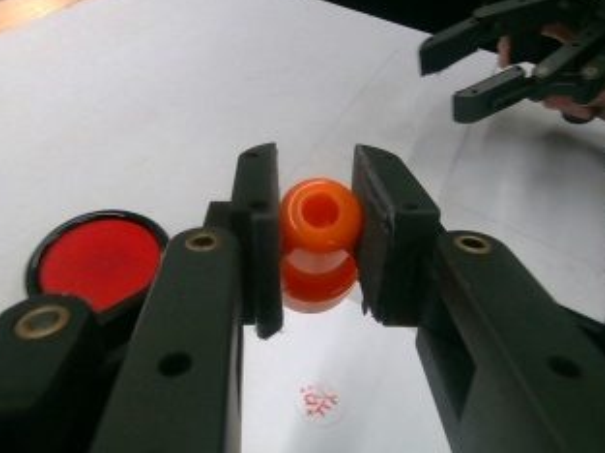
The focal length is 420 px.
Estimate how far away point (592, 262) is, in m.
0.254
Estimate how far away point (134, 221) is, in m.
0.222
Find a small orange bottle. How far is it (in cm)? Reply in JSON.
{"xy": [321, 215], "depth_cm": 10.3}
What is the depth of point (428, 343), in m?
0.081
